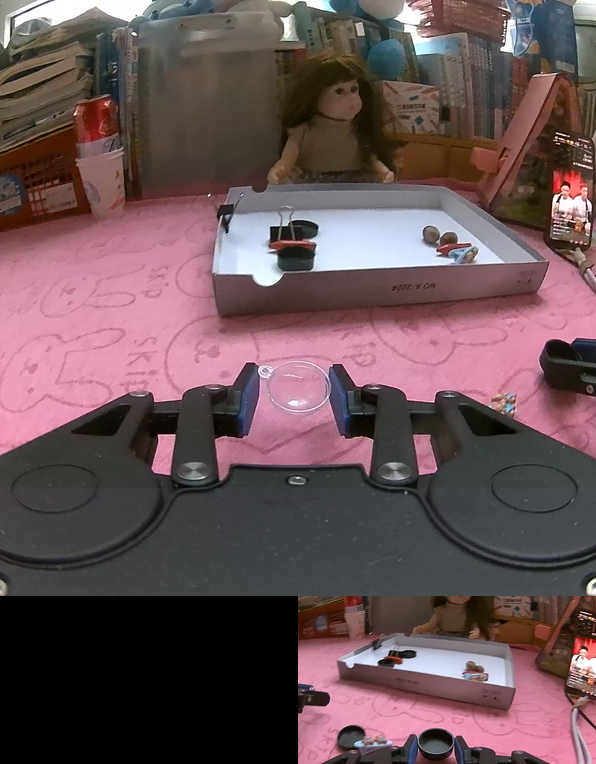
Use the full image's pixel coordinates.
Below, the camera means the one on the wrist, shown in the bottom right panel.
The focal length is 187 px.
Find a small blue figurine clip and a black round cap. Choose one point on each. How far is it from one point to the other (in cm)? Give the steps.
Small blue figurine clip: at (373, 743), depth ≈ 17.2 cm
Black round cap: at (436, 743), depth ≈ 15.7 cm
Offset in the image plane ≈ 6.2 cm
Depth offset = 17.2 − 15.7 = 1.5 cm
Distance = √(offset in the image plane² + depth offset²) = √(6.2² + 1.5²) = 6.4 cm
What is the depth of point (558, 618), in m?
0.47
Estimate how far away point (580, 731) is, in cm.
19.6
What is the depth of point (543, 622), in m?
0.48
